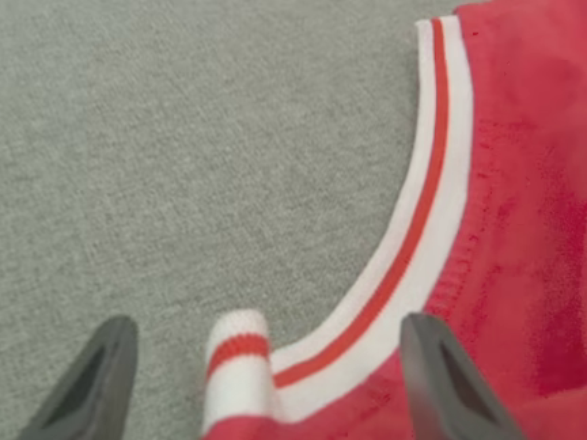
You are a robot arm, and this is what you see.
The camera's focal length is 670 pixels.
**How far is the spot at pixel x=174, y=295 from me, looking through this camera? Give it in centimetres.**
Maybe 14 centimetres.

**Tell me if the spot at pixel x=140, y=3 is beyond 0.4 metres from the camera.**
no

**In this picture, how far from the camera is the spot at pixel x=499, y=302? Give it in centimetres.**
Looks like 14 centimetres.

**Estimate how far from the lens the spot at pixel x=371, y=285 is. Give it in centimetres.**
Looks like 14 centimetres.

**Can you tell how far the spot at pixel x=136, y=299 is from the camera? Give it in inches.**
About 5 inches from the camera.

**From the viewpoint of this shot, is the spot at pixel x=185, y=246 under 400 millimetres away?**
yes

